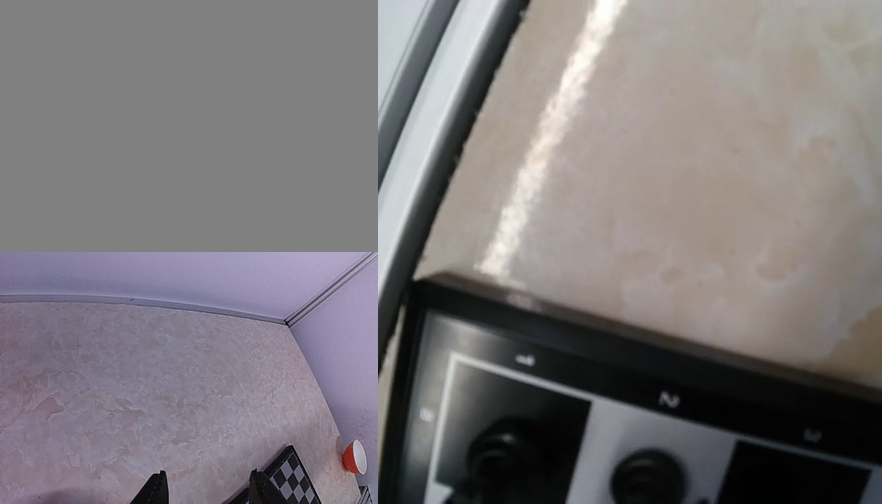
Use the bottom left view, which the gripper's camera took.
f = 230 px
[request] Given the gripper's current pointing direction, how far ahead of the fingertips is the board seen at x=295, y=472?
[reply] 22.6 cm
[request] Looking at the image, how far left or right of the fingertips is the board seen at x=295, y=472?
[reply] 19.6 cm right
